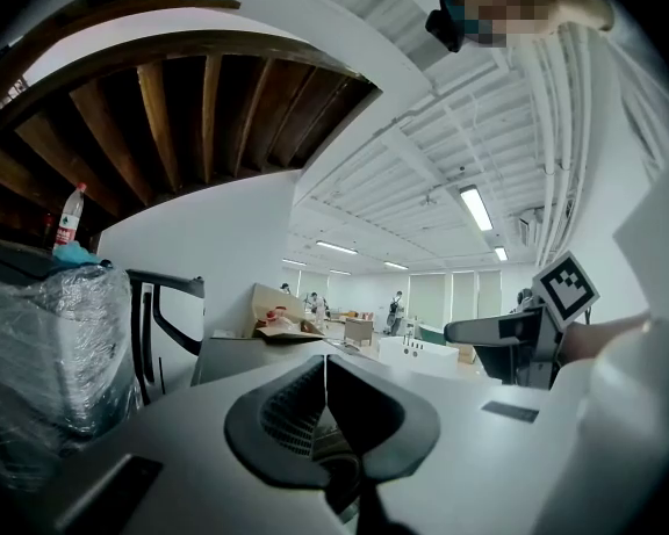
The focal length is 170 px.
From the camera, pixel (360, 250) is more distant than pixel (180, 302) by 4.05 m.
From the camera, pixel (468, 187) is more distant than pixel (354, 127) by 0.33 m.
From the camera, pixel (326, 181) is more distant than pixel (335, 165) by 0.28 m.
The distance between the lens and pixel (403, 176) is 1.97 m.
